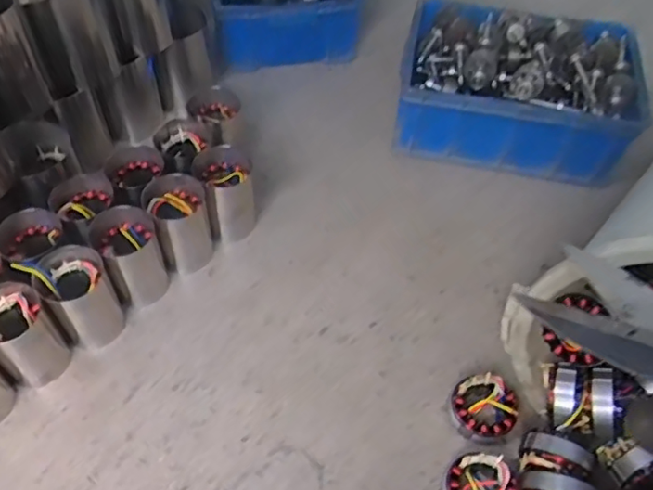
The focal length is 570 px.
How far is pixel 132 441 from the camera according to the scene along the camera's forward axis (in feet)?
2.324

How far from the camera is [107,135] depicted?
1.007m

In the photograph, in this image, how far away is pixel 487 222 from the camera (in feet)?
3.106

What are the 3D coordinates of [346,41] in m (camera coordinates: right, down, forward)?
(0.036, -0.397, 1.158)

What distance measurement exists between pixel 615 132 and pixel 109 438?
2.793ft

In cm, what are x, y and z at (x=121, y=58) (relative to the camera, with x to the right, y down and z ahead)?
(-33.8, -30.3, 93.7)

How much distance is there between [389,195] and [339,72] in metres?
0.334

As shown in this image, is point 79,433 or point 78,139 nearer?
point 79,433

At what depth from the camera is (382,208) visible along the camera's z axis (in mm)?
1001

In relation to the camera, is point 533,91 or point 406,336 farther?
point 533,91

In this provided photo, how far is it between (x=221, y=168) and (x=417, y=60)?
1.316 ft

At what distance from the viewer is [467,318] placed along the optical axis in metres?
0.843

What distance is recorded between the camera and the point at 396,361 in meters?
0.794

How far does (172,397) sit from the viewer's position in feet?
2.454

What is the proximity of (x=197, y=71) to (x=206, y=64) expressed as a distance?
0.072 feet

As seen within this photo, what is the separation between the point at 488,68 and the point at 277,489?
0.707 m

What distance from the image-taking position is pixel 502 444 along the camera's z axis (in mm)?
743

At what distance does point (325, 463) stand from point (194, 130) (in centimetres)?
55.2

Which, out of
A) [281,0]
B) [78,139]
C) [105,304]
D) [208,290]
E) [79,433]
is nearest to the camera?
[79,433]

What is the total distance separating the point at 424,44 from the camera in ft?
3.483

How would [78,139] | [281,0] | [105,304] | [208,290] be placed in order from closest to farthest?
[105,304] → [208,290] → [78,139] → [281,0]

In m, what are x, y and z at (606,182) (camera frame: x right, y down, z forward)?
(0.439, -0.096, 0.938)

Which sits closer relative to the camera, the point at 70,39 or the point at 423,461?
the point at 423,461
